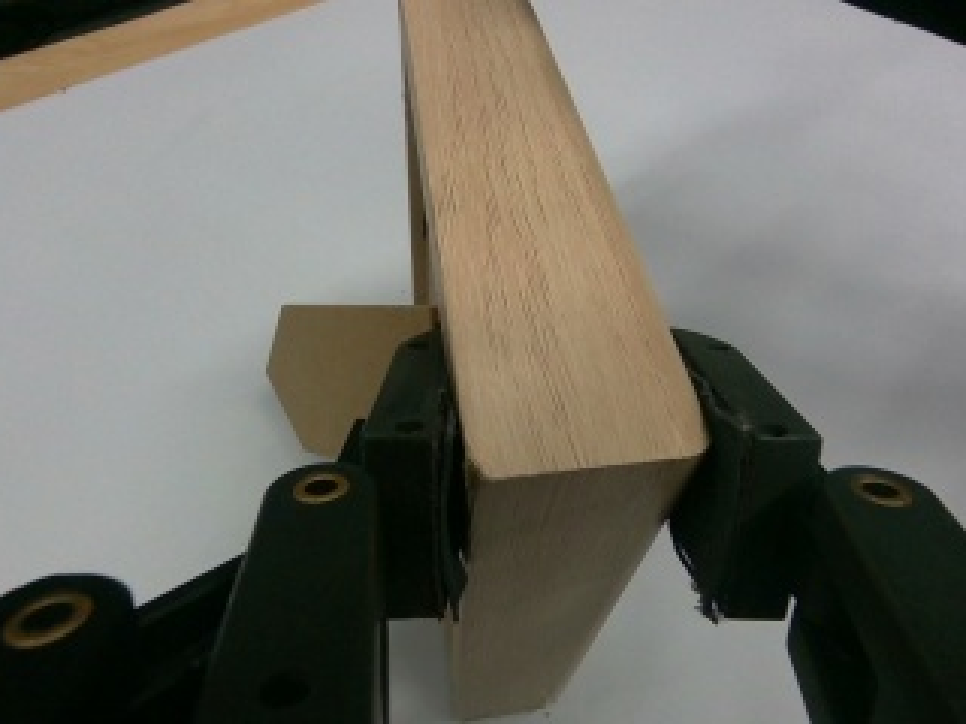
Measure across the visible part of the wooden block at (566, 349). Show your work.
True size ≈ 2.8 cm
Edges: (452, 358), (671, 341)
Size in the image = √((671 - 452)² + (358 - 341)²) = 220 px
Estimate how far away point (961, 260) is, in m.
0.272
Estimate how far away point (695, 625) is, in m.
0.175
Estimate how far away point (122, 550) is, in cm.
18.2
